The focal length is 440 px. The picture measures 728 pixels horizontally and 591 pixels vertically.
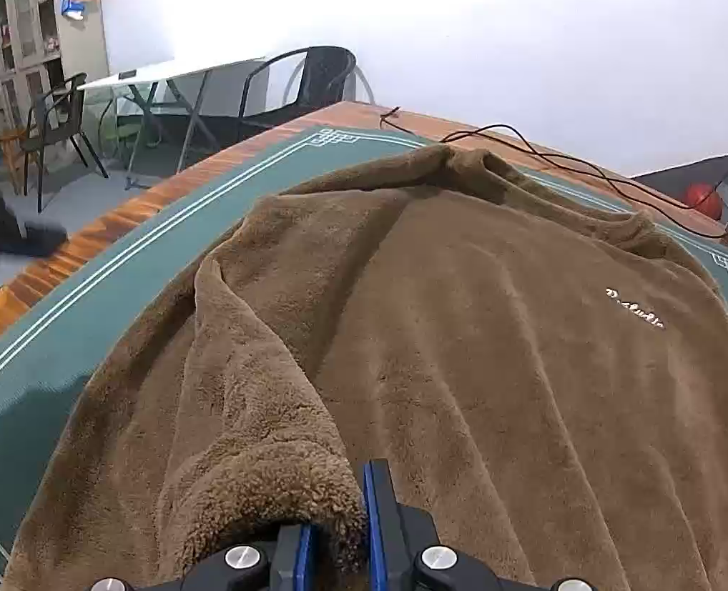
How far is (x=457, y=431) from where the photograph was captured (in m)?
0.256

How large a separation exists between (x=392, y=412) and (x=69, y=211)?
2.628 meters

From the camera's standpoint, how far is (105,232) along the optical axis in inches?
17.30

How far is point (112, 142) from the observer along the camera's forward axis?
2.620m

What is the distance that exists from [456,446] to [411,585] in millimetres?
188

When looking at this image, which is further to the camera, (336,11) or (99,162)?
(99,162)

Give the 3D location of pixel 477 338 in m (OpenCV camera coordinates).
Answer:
(0.087, 0.032, 0.330)

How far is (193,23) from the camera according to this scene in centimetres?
227.8

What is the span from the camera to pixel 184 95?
2.249 meters

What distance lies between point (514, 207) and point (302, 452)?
488 millimetres

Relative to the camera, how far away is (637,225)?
0.480m

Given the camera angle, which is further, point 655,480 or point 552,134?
point 552,134

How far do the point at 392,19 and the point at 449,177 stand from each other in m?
1.854

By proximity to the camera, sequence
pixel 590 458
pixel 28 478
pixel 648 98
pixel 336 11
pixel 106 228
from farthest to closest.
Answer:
1. pixel 336 11
2. pixel 648 98
3. pixel 106 228
4. pixel 590 458
5. pixel 28 478

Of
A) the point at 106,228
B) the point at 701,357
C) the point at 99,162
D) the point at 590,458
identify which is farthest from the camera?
the point at 99,162

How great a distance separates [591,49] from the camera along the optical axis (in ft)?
5.179

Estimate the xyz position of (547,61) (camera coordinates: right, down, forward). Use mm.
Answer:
(839, -1104, 1705)

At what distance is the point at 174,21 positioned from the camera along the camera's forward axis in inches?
90.60

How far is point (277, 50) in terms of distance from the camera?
2.221 meters

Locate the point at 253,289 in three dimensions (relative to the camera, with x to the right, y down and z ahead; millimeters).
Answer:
(-80, -6, 315)

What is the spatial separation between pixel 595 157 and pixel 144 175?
2.531 m

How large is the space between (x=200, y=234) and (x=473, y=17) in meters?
1.934
